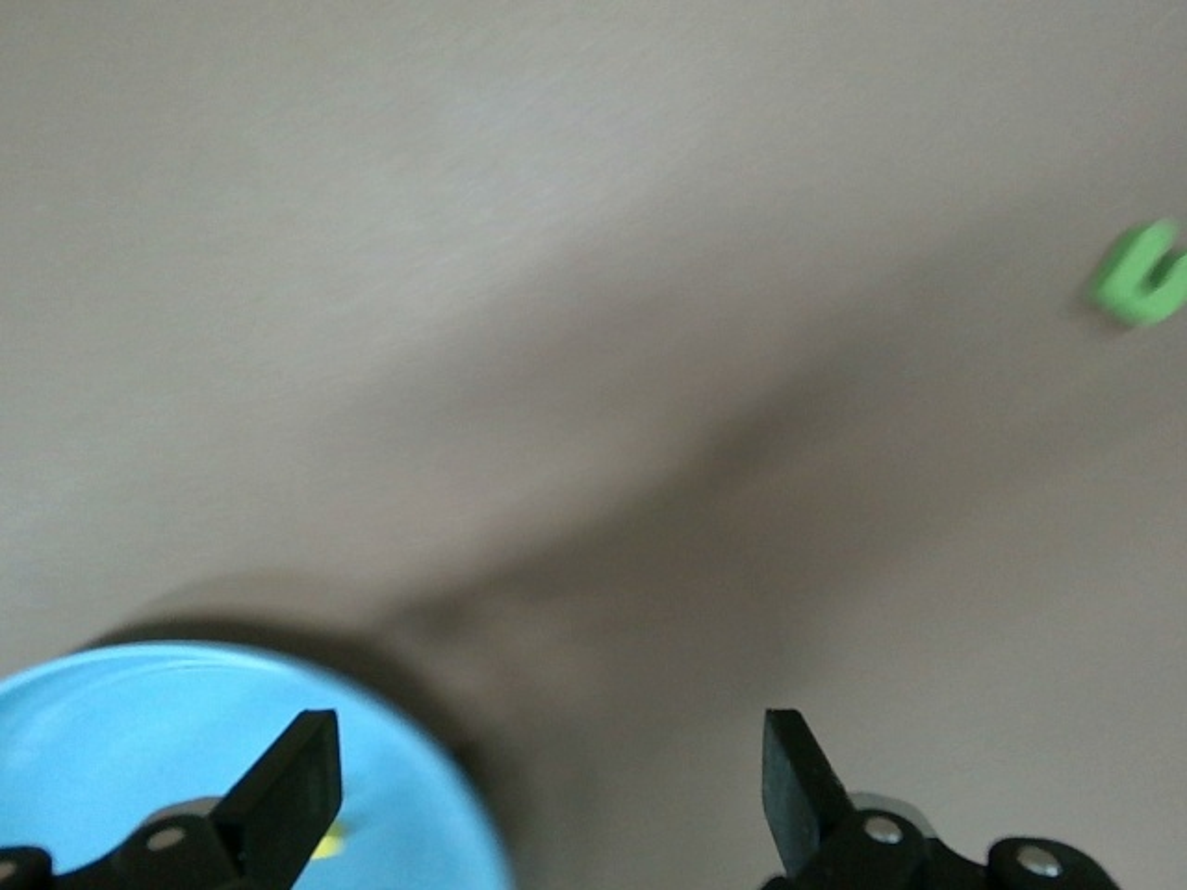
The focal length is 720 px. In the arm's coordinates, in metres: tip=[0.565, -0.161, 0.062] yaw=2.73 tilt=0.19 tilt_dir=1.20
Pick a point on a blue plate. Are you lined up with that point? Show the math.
Blue plate: pixel (117, 733)
Spot straight below the gripper: (564, 587)
Gap right in the picture: about -0.149 m
Gap up in the picture: about -0.044 m
Picture right, in the arm's axes = (cos(yaw), sin(yaw)) = (cos(2.73), sin(2.73)) = (-0.916, 0.400)
Picture up, in the arm's axes = (-sin(yaw), cos(yaw)) = (-0.400, -0.916)
Move = gap right * picture right + gap up * picture up = -0.149 * (-0.916, 0.400) + (-0.044) * (-0.400, -0.916) = (0.154, -0.019) m
Target = tip + move = (0.565, -0.161) + (0.154, -0.019) = (0.719, -0.180) m
Distance to move = sqrt(0.154^2 + (-0.019)^2) = 0.155 m
Lined up (within 0.02 m)? 0.155 >= 0.02, so no
